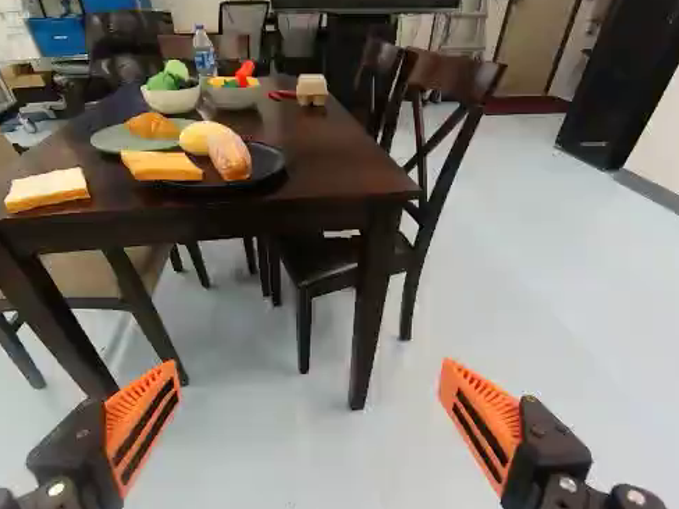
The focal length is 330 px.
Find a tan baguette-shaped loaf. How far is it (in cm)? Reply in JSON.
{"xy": [227, 153], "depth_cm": 55.7}
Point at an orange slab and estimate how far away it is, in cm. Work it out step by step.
Position in the image: (162, 166)
Opposite edges: (124, 165), (197, 167)
Span in the image = sqrt((197 - 124)^2 + (167 - 165)^2) = 73 px
Real span ≈ 11.8 cm
Depth = focal length * real span / span in the image = 330 * 11.8 / 73 = 53.3 cm
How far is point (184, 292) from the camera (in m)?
1.471
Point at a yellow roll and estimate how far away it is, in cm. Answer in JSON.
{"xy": [199, 136], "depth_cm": 64.2}
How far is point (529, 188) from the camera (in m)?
2.267
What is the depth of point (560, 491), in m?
0.104
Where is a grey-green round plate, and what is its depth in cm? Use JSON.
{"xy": [117, 139], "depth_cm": 74.7}
